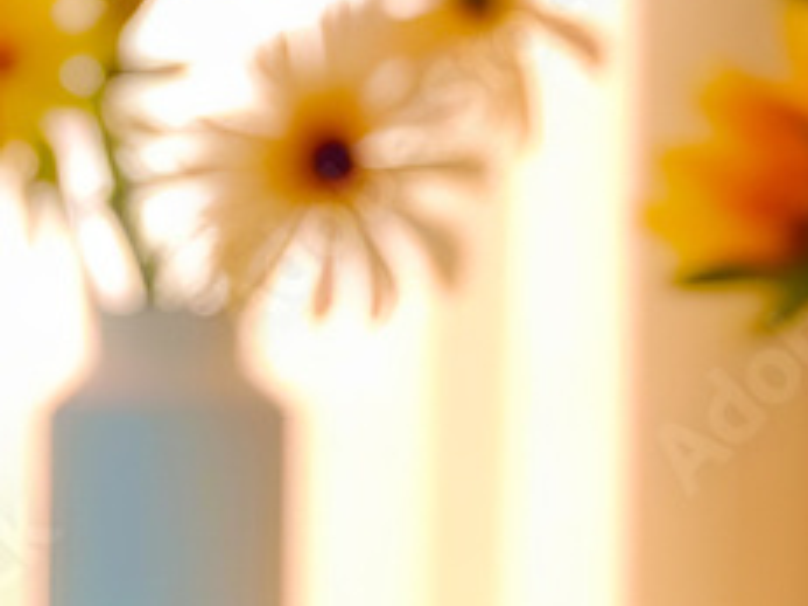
Across, is the yellow daisy flower near (327, 166) bigger than 0.077 m? Reply YES or NO.
YES.
Depth reading at the yellow daisy flower near (327, 166)?
2.04 m.
